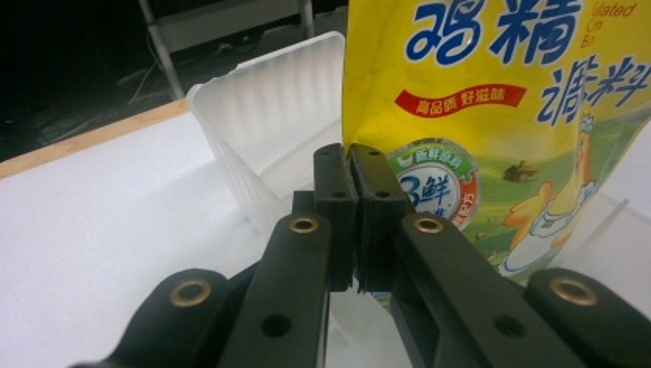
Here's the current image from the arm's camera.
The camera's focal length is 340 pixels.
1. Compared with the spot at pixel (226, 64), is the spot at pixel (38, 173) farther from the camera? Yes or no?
no
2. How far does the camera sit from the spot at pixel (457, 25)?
100 millimetres
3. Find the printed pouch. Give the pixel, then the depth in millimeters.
(499, 114), 110 millimetres
